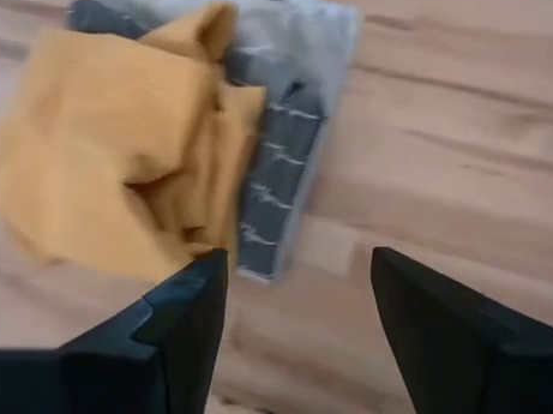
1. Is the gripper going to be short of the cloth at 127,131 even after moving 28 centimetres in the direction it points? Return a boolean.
False
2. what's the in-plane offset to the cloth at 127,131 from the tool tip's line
Left 9.9 centimetres, up 1.0 centimetres.
